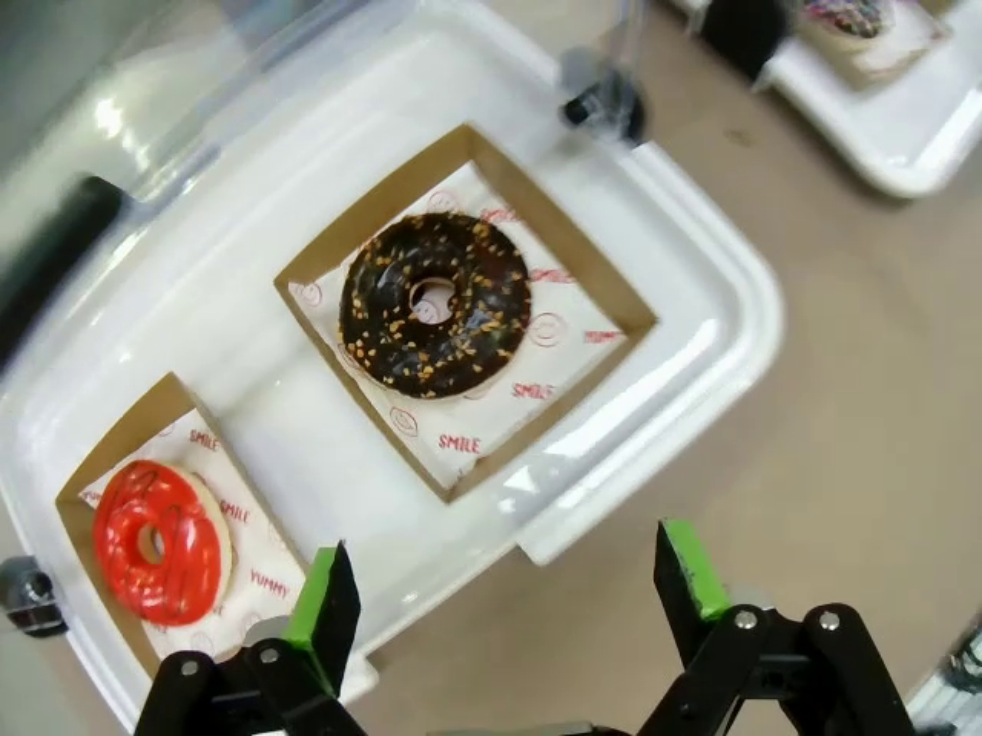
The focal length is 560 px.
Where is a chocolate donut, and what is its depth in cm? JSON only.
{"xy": [424, 361], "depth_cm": 24.1}
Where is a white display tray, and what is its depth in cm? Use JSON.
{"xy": [175, 295], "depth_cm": 29.7}
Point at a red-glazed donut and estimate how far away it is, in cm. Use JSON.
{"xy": [151, 497], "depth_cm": 24.6}
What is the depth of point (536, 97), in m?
0.286
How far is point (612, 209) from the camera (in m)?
0.278
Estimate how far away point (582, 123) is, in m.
0.252
